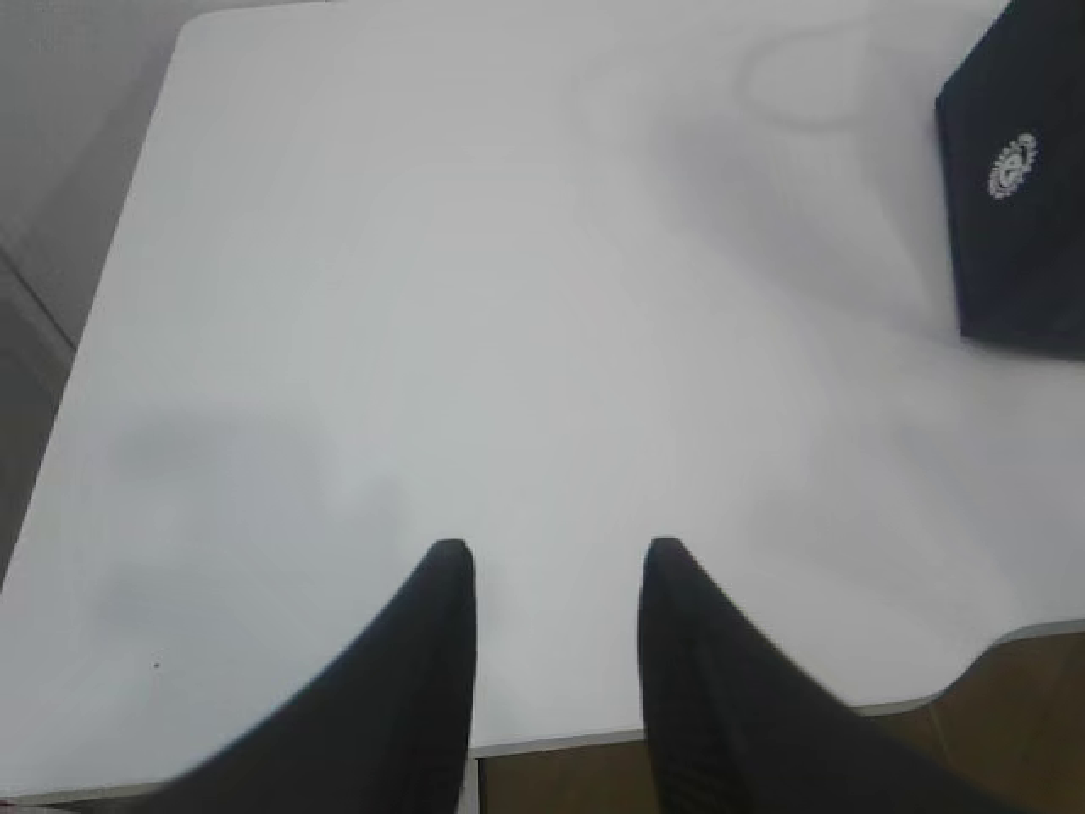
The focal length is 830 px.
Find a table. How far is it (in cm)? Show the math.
Pixel: (424, 340)
Endpoints: (60, 412), (953, 326)
Size in the image = sqrt((953 - 60)^2 + (412 - 326)^2) = 897 px
Real size: about 50.3 cm
Depth = focal length * real size / size in the image = 830 * 50.3 / 897 = 46.5 cm
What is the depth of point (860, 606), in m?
0.39
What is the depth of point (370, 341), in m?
0.48
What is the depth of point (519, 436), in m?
0.44
